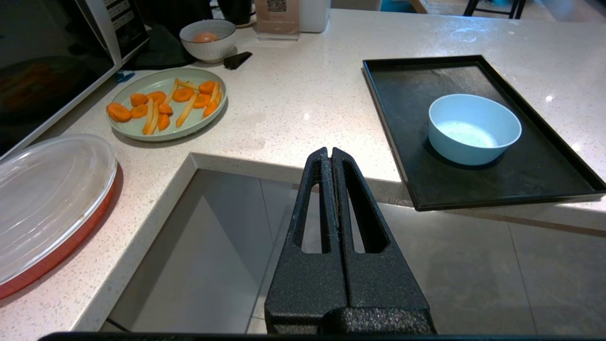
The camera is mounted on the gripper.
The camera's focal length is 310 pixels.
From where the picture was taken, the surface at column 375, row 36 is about 28.3in away.
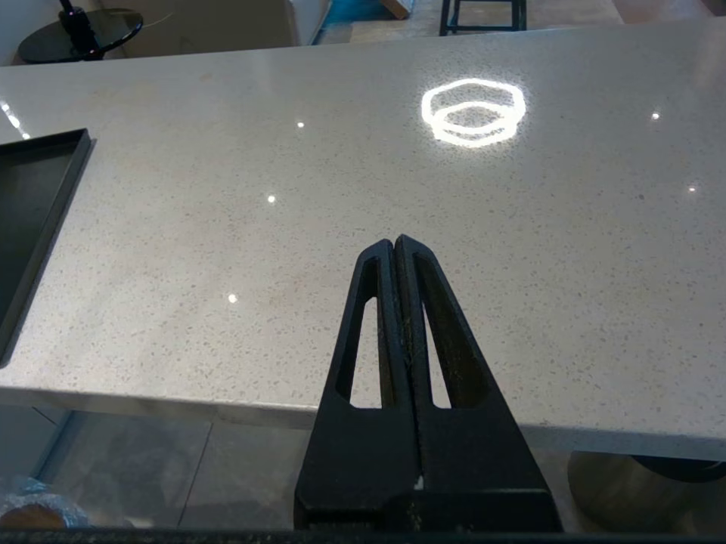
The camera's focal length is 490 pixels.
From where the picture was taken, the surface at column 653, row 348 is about 13.6in away.
